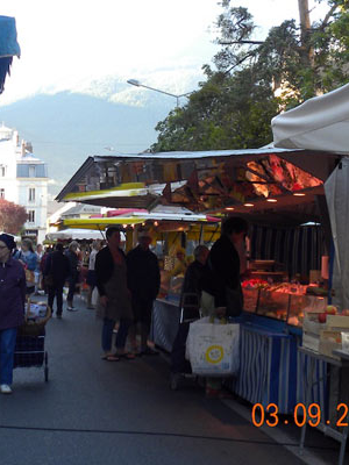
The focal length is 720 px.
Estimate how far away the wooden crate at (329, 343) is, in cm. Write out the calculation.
Edges: (330, 330), (330, 357)
Actual span ≈ 22.7 cm
Apparent span = 357 - 330 = 27 px
Distance = focal length · actual span / apparent span = 720 · 22.7 / 27 = 605.3 cm
